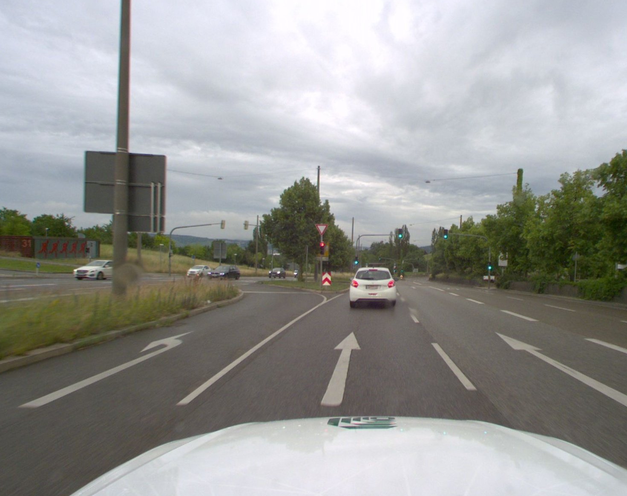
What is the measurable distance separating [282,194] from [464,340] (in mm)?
32764

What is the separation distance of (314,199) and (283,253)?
5.78 metres

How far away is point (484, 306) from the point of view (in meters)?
15.4

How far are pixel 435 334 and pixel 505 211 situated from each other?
3157 cm

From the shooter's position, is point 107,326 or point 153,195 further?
point 153,195

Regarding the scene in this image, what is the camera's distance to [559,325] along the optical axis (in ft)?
32.5

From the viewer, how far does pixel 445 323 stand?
10526mm

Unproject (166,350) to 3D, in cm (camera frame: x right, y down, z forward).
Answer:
(-262, 186, 782)

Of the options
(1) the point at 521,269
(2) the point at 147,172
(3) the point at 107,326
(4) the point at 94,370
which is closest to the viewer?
(4) the point at 94,370

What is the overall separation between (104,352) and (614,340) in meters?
9.87

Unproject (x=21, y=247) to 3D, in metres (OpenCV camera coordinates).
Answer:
(-35.99, 0.00, 55.83)

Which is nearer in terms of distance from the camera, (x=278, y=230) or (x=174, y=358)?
(x=174, y=358)

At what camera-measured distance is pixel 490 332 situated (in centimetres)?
878

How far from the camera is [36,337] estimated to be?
24.6ft

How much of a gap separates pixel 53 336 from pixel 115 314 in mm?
2190

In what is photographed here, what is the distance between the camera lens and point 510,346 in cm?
730

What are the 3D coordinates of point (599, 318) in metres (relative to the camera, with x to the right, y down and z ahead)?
(8.90, 2.17, 11.88)

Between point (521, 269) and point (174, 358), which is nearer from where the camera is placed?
point (174, 358)

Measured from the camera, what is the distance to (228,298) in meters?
17.0

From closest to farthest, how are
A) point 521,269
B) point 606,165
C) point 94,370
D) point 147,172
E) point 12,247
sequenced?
point 94,370 → point 147,172 → point 606,165 → point 521,269 → point 12,247

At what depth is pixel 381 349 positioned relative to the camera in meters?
7.29

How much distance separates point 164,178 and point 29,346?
6.83 metres

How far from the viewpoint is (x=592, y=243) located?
2465cm
